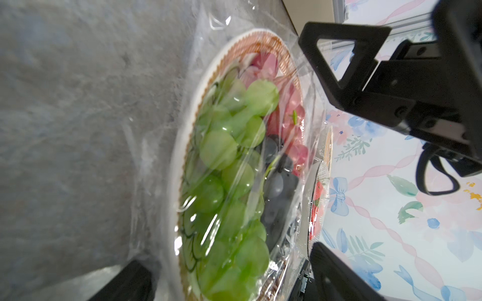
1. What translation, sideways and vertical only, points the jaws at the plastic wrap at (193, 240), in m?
Left: 0.020 m / up: 0.019 m.
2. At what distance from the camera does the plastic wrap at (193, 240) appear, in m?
About 0.078 m.
